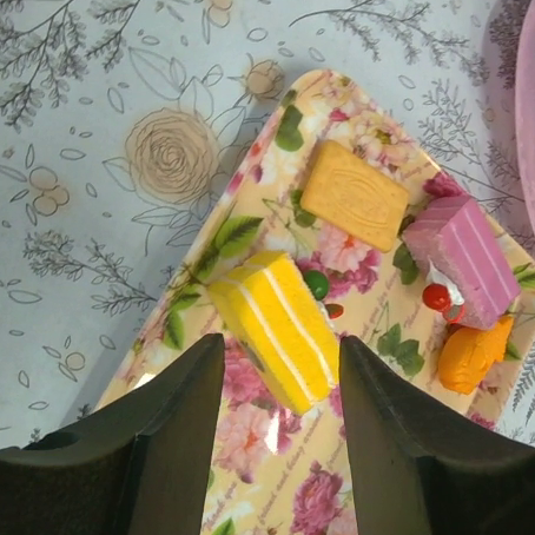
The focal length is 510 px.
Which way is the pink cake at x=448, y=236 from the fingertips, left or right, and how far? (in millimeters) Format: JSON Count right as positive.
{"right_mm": 79}
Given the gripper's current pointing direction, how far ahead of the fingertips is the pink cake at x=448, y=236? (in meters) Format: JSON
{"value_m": 0.095}
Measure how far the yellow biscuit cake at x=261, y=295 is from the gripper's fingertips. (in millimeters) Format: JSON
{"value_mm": 55}
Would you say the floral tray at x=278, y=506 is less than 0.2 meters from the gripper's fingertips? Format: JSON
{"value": true}
